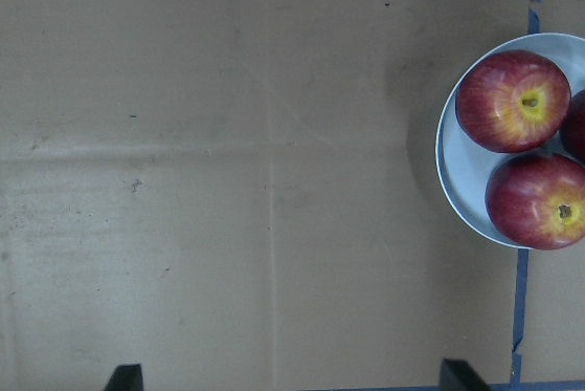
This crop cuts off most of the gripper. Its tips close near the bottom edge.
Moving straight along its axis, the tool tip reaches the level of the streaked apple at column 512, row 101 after 20.5 cm.
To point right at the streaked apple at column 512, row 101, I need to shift 17.5 cm right and 10.9 cm up.
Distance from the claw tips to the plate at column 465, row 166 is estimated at 32.1 cm.
